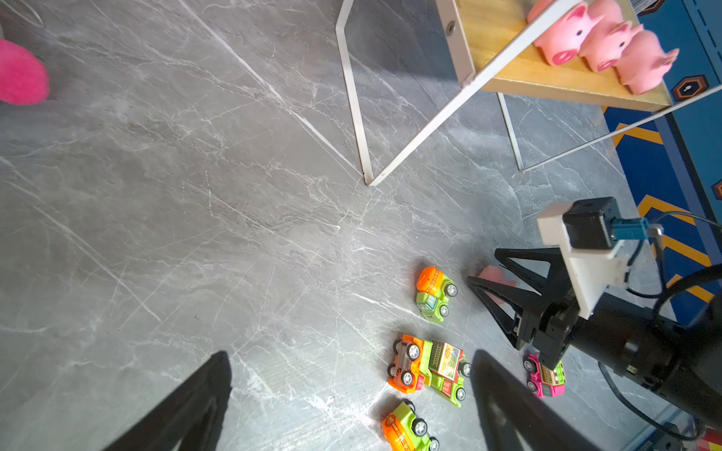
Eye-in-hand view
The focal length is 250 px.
To line the hand up with the pink truck near x=547, y=381, how far left or right, and how far up or down?
Answer:
Right 23.3 centimetres, down 20.8 centimetres
Estimate the distance from the fingertips to the small pink pig near x=643, y=64.
Answer:
Approximately 31.9 centimetres
Along the tool's pointing axis, how far past the tip is the pink truck near x=547, y=381?
Answer:
Approximately 12.6 centimetres
